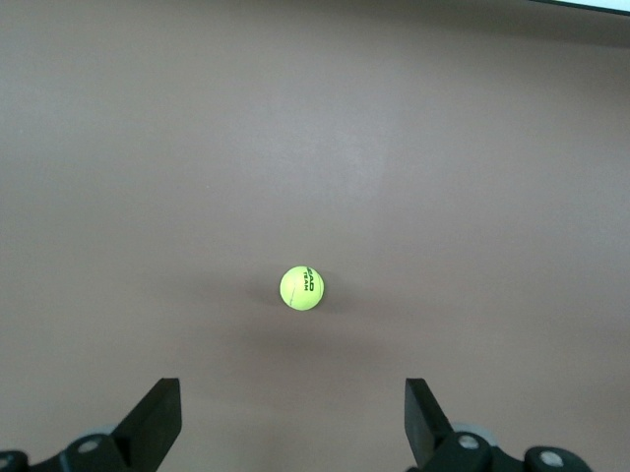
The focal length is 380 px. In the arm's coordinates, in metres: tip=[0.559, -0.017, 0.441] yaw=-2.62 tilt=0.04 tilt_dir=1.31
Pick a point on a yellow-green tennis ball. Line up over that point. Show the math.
Yellow-green tennis ball: at (300, 284)
Where the gripper would land: (319, 247)
Error right in the image ≈ -0.026 m
Error up in the image ≈ -0.046 m
Image right, in the arm's axes = (cos(yaw), sin(yaw)) = (cos(-2.62), sin(-2.62)) = (-0.867, -0.498)
Image up, in the arm's axes = (-sin(yaw), cos(yaw)) = (0.498, -0.867)
Move = error right × image right + error up × image up = -0.026 × (-0.867, -0.498) + (-0.046) × (0.498, -0.867) = (0.000, 0.053) m
Goal = tip + move = (0.559, -0.017) + (0.000, 0.053) = (0.559, 0.036) m
Length of the move = √(0.000² + 0.053²) = 0.053 m
Lined up before moving (within 0.02 m)? 0.053 ≥ 0.02, so no
